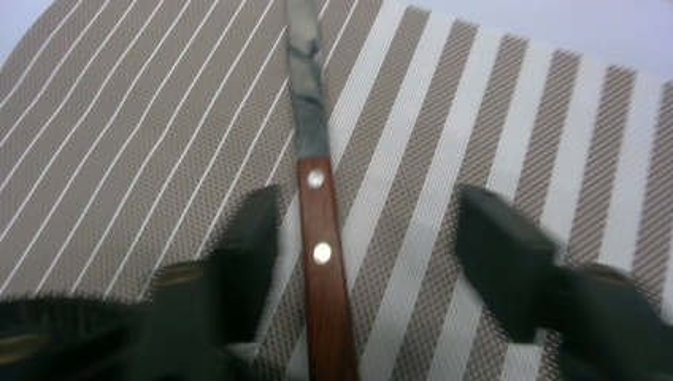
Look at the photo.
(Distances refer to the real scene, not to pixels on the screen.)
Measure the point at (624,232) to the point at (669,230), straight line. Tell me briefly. ~16 millimeters
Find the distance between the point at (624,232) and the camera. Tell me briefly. Maybe 127 millimeters.
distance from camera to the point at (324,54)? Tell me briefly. Roughly 155 millimeters.
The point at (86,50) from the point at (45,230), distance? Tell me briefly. roughly 85 millimeters
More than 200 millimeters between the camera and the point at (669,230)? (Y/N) N.
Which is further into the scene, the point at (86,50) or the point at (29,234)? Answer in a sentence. The point at (86,50) is farther.
